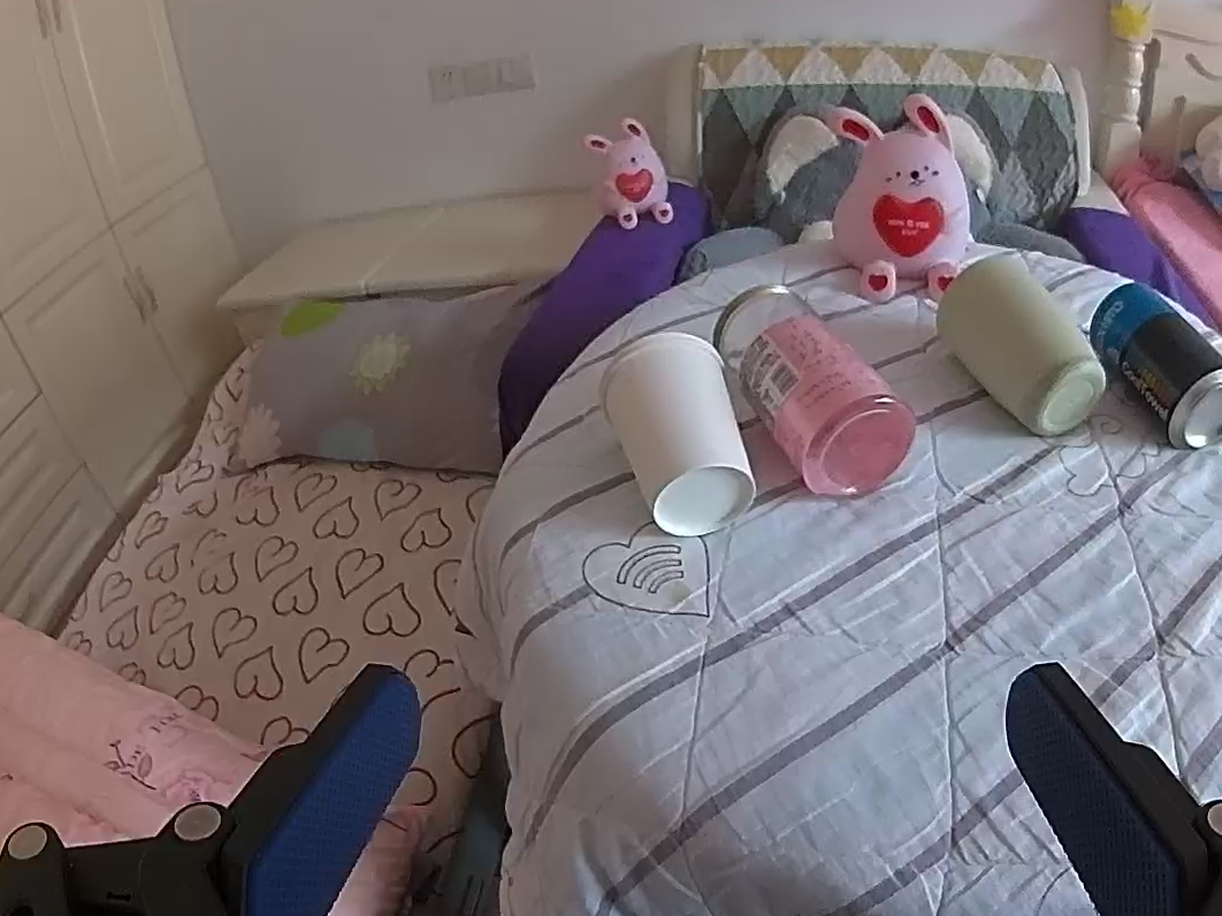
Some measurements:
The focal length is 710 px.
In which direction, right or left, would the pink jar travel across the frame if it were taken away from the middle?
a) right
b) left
a

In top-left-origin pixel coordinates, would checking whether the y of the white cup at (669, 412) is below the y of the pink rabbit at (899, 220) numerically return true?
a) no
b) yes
a

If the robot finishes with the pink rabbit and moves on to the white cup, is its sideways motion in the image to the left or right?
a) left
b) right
a

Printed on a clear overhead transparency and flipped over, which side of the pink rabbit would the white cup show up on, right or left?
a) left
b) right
b

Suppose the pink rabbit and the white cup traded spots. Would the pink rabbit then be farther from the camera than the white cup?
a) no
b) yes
a

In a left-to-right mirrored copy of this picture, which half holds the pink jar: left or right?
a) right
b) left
b

